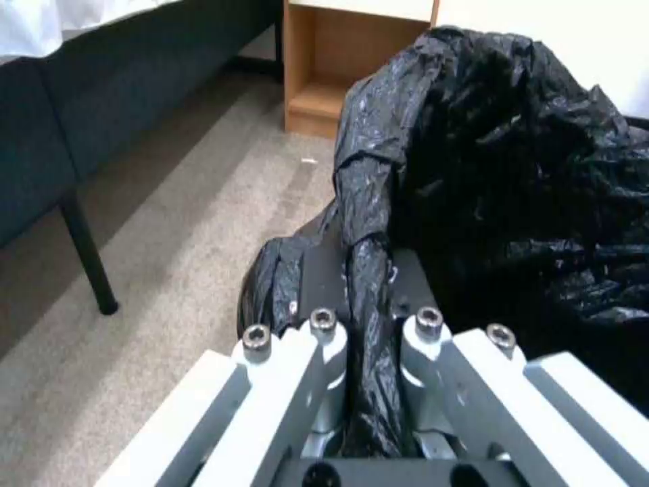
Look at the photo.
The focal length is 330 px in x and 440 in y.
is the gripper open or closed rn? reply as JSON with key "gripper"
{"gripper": "closed"}
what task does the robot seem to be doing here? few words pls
handling a black plastic bag
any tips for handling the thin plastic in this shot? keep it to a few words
move slowly, avoid tearing it
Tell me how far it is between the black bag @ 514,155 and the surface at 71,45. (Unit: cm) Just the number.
48.8
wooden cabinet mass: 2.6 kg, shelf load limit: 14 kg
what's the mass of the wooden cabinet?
The wooden cabinet's mass is 2.6 kg.
